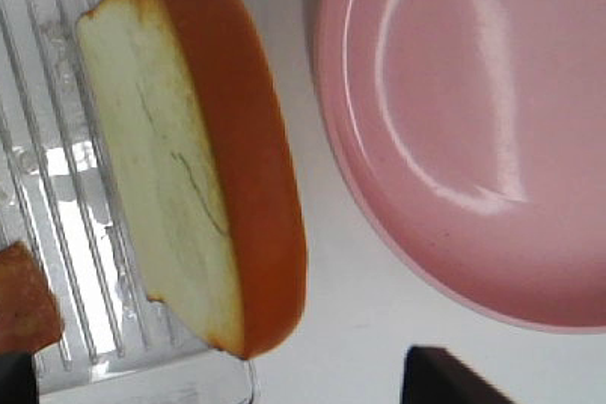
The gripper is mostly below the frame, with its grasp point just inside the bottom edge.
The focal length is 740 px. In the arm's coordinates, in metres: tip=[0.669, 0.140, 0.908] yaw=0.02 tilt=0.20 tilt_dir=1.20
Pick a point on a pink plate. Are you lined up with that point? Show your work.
Pink plate: pixel (510, 32)
Spot straight below the gripper: (188, 274)
Offset right in the picture ~ 0.132 m
Offset up in the picture ~ 0.071 m
Picture right, in the arm's axes = (cos(yaw), sin(yaw)) = (cos(0.02), sin(0.02)) = (1.000, 0.020)
Picture up, in the arm's axes = (-sin(yaw), cos(yaw)) = (-0.020, 1.000)
Move = offset right * picture right + offset up * picture up = 0.132 * (1.000, 0.020) + 0.071 * (-0.020, 1.000) = (0.131, 0.074) m
Goal = tip + move = (0.669, 0.140) + (0.131, 0.074) = (0.800, 0.214) m
Length of the move = sqrt(0.131**2 + 0.074**2) = 0.150 m
Lined up (within 0.02 m)? 0.150 >= 0.02, so no
